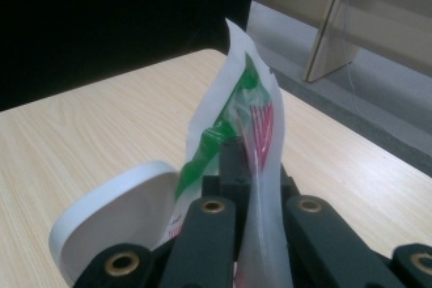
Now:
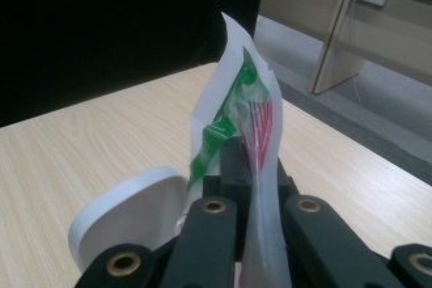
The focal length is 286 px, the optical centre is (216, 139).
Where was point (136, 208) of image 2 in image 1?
[126, 208]
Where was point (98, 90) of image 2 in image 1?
[87, 78]
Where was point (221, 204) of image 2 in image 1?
on the gripper
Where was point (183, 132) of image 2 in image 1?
[176, 122]
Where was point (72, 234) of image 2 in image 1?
[53, 239]
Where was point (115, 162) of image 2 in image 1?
[105, 154]
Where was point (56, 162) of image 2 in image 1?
[43, 154]
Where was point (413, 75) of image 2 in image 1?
[406, 63]
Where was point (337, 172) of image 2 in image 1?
[334, 162]
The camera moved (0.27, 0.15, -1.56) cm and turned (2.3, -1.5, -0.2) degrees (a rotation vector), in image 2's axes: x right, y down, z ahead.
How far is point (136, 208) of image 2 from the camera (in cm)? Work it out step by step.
In image 1: (126, 208)
Lens distortion: small
With the camera's turn undone = (126, 208) rotated by (-2.3, 1.5, 0.2) degrees = (133, 219)
Shift in y = 219 - 208 = 11 px
Pixels from centre = 219 - 139 = 80 px
Depth = (focal length · move down - pixels from centre · move ahead) / shift = (286 · 0.15 - 80 · (-1.56)) / 11 = (42.9 - (-124.8)) / 11 = 167.7 / 11 = 15.2 cm
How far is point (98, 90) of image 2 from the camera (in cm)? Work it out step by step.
In image 1: (87, 78)
Lens distortion: small
With the camera's turn undone = (87, 78) rotated by (-2.3, 1.5, 0.2) degrees = (97, 90)
Shift in x = 97 - 98 = -1 px, too small to triangulate
Depth ≈ 88.9 cm
